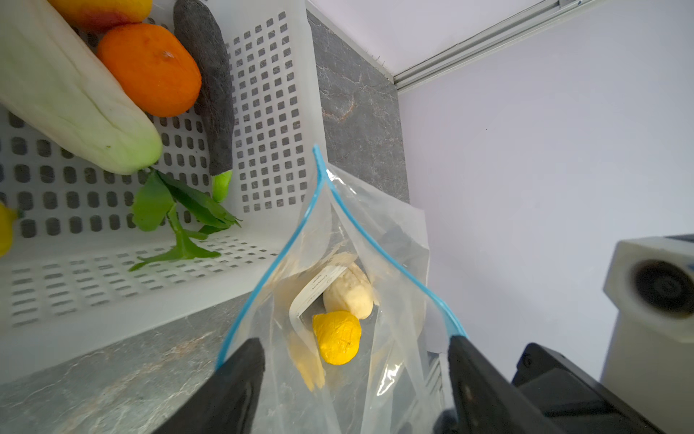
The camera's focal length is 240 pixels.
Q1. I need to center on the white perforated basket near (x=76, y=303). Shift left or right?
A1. Left

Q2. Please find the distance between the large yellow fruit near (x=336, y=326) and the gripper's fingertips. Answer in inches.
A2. 7.8 in

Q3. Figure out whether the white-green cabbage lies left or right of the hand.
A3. Left

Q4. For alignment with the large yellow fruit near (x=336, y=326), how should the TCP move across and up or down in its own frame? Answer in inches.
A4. Left: 0.6 in / down: 5.7 in

